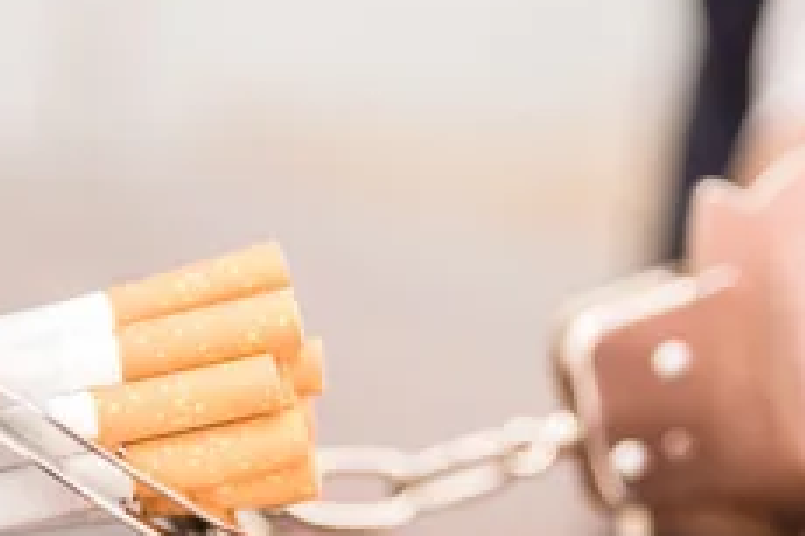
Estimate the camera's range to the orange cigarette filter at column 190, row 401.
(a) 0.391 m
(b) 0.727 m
(a)
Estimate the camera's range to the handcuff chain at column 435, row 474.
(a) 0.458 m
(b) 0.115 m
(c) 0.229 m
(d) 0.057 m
(a)
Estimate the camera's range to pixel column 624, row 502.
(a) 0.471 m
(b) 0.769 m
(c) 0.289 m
(a)
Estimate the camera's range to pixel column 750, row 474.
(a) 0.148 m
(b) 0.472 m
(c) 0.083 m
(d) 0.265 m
(b)
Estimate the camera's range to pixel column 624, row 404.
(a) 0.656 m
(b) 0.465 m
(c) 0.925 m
(b)
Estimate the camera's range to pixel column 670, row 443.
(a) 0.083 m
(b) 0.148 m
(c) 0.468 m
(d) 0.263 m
(c)
